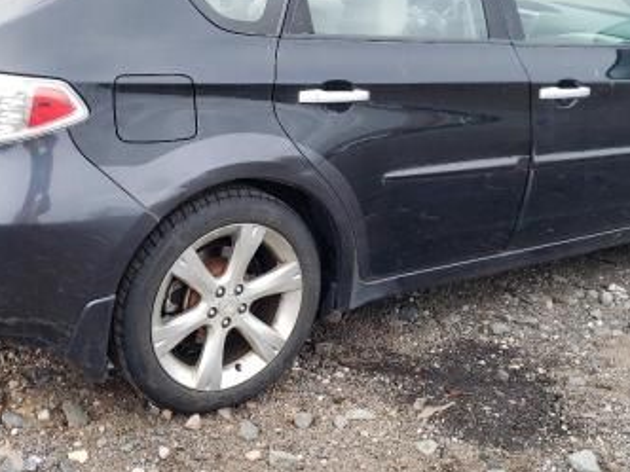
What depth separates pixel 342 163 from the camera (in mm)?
3174

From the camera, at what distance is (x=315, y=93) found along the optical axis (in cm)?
308

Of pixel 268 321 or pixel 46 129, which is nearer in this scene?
pixel 46 129

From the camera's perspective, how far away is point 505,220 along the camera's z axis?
12.2 feet

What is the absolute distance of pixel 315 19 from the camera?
3.15 m

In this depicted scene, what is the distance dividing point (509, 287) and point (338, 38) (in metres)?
1.58

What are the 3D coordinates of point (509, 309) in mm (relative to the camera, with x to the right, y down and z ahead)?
(776, 292, 4091)

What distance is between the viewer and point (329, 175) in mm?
3143

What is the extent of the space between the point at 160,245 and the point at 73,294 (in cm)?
27

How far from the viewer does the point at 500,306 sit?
4117 mm

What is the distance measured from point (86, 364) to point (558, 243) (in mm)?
1951

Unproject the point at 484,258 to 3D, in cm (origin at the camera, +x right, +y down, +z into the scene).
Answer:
(62, 8, 375)

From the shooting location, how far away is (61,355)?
286 cm

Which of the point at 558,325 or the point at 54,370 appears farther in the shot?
the point at 558,325

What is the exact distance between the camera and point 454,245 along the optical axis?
11.8 feet

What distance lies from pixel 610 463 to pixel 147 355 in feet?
4.66

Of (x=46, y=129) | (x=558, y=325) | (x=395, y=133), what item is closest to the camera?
(x=46, y=129)

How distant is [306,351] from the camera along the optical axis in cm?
365

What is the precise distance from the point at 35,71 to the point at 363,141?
1.06 metres

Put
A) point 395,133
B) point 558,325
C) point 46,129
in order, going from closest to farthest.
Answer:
point 46,129
point 395,133
point 558,325

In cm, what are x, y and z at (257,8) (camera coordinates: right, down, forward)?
(-18, -69, 304)

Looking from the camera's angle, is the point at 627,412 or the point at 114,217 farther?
the point at 627,412

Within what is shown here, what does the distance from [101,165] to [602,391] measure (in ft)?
6.22
